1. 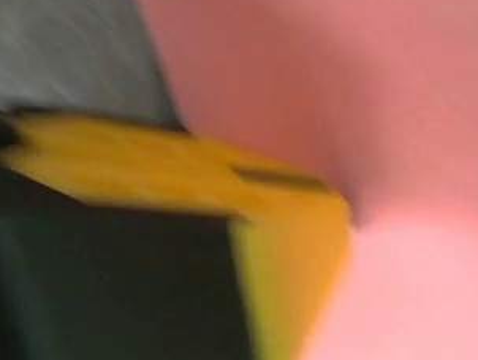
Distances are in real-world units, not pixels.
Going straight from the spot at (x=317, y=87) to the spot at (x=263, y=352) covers 5.9 centimetres.
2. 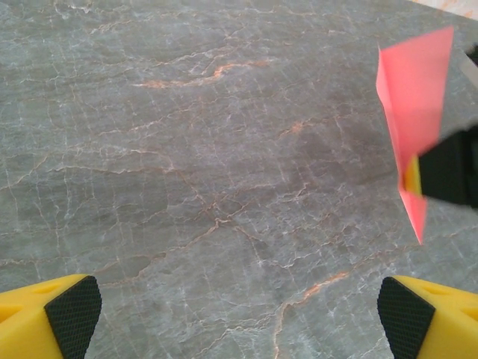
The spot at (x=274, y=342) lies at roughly 24.0 centimetres from the camera.
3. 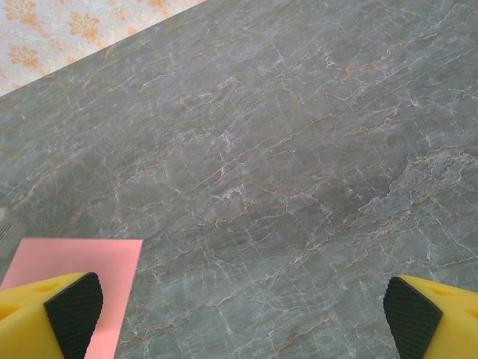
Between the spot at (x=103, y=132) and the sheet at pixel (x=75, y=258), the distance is 17.8 centimetres.
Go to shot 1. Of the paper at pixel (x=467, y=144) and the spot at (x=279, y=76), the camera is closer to the paper at pixel (x=467, y=144).
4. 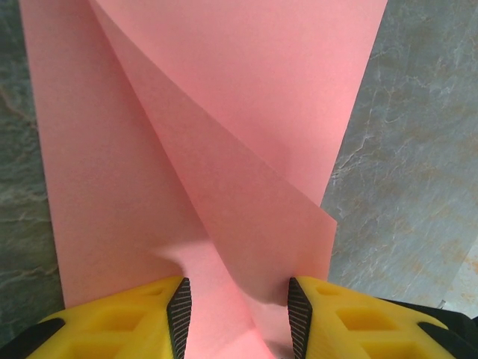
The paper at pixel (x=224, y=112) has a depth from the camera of 7.6 centimetres.
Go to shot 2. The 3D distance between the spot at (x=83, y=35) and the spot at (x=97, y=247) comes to 23.2 centimetres.
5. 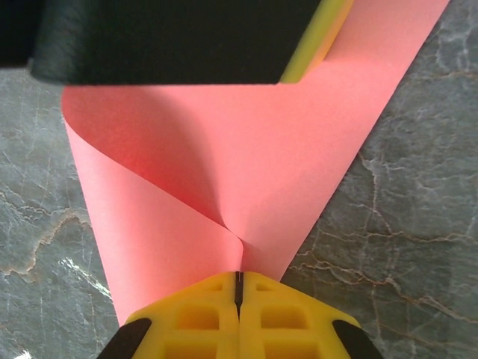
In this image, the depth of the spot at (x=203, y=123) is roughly 9.6 centimetres.
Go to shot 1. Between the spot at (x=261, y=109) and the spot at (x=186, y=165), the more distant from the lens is the spot at (x=261, y=109).
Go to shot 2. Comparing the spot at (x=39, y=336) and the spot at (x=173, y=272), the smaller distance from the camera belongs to the spot at (x=39, y=336).
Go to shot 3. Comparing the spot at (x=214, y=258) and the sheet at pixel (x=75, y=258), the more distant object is the sheet at pixel (x=75, y=258).
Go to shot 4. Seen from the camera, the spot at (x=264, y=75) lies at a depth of 7.9 centimetres.
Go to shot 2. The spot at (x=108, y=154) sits 26.7 centimetres from the camera.
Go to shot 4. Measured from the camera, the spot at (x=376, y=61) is 11.3 centimetres away.
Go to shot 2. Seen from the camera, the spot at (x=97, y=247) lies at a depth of 23.3 centimetres.
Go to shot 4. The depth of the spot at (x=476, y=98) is 20.8 centimetres.
